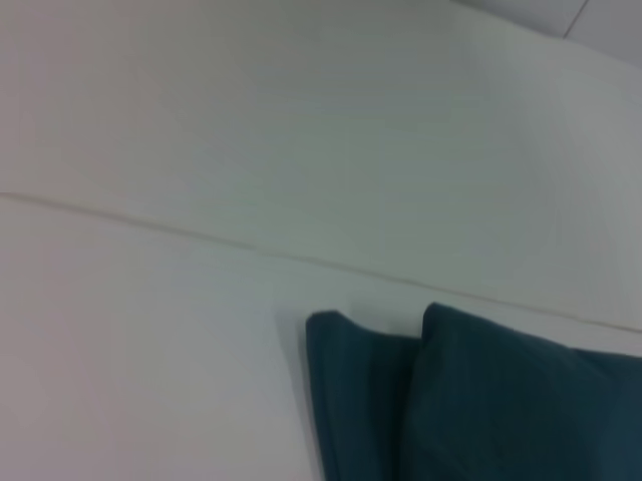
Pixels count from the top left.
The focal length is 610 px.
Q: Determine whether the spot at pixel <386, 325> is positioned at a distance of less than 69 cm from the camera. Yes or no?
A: yes
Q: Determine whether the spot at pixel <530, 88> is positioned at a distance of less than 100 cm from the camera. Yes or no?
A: yes
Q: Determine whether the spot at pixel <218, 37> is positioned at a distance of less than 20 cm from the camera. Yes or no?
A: no
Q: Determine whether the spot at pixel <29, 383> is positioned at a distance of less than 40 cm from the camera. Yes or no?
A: yes
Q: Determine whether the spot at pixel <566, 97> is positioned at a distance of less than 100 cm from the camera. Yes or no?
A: yes
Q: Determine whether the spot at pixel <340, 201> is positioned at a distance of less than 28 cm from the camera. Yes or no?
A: no
